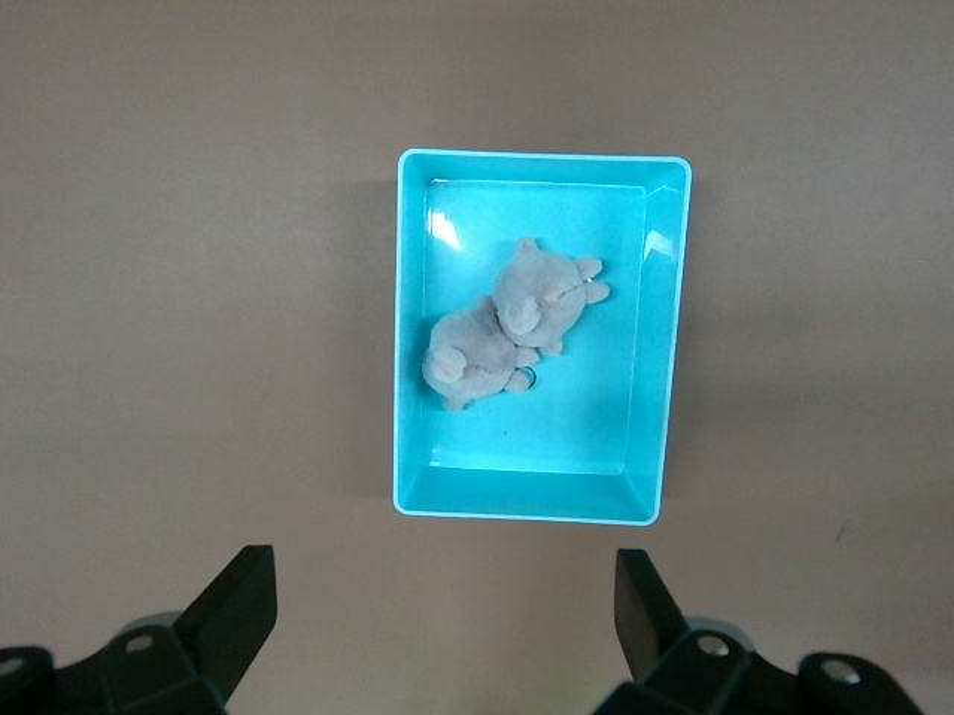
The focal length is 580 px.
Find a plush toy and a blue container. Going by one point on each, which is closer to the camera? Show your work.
Plush toy: at (544, 289), depth ≈ 51.3 cm
Blue container: at (571, 447), depth ≈ 61.9 cm
Comparison: 51.3 < 61.9
Closer: plush toy
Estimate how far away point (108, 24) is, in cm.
55.8
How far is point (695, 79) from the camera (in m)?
0.552
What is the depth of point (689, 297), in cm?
58.8
